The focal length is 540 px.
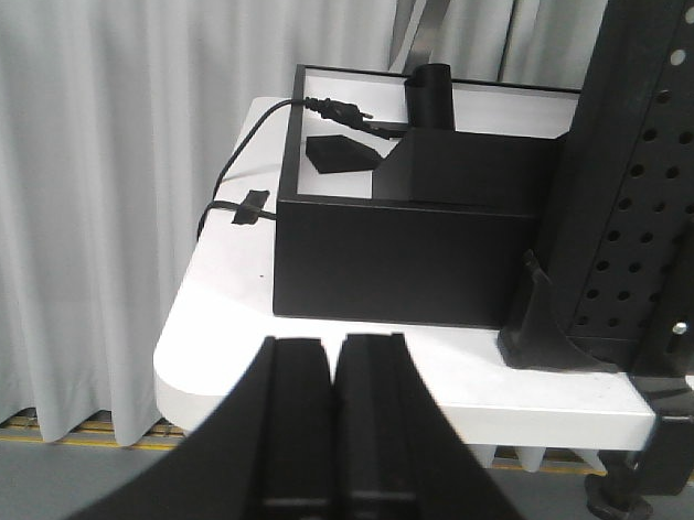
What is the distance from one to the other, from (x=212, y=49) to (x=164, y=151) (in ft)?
0.67

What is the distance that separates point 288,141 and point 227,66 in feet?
2.08

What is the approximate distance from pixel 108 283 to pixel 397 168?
2.879ft

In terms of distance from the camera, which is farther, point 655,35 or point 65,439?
point 65,439

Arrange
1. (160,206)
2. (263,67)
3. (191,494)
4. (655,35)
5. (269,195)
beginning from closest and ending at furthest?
(191,494) < (655,35) < (269,195) < (263,67) < (160,206)

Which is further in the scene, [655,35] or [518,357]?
[518,357]

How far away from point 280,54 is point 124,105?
0.929 ft

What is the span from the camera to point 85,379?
122.6 centimetres

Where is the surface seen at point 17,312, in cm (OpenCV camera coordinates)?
(-66.9, 10.6, 111.0)

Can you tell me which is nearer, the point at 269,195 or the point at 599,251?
the point at 599,251

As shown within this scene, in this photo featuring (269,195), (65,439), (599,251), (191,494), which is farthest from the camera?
(65,439)

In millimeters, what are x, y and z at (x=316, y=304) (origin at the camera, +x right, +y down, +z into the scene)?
(-17, 25, 306)

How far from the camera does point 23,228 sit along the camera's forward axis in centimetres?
99.4

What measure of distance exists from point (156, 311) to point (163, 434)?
0.32 meters

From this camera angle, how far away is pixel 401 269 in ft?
0.98

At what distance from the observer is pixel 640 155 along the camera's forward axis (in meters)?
0.24

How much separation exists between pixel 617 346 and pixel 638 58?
0.475ft

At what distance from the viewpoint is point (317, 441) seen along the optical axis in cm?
8.1

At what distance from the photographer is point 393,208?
0.28 m

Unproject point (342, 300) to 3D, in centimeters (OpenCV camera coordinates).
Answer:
(-0.3, 2.2, 30.6)

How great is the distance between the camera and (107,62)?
87.6 centimetres

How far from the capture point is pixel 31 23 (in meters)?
0.86

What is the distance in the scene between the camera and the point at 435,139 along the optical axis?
0.29 meters
